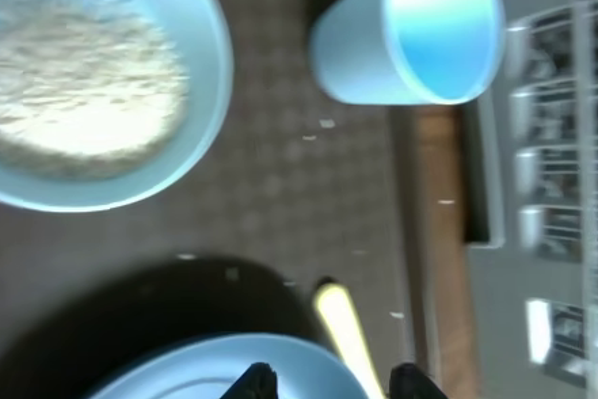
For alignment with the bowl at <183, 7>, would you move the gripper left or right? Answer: I'd say left.
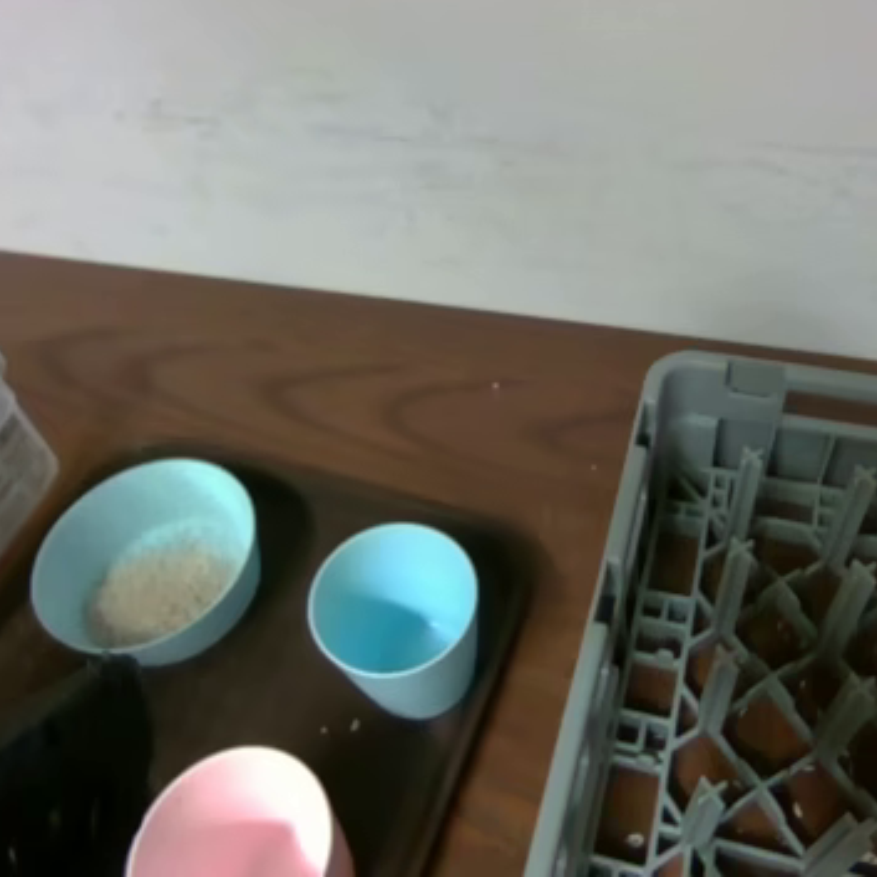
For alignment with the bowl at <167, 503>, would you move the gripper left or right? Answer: I'd say left.
